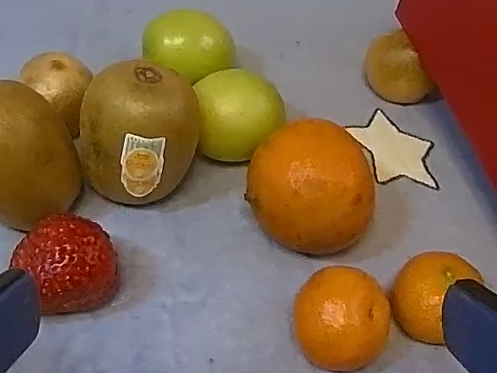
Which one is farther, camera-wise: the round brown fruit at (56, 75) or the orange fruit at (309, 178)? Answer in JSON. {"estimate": "round brown fruit"}
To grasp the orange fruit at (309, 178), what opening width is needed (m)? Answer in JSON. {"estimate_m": 0.052}
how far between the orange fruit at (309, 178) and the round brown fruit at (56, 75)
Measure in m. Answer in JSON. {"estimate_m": 0.131}
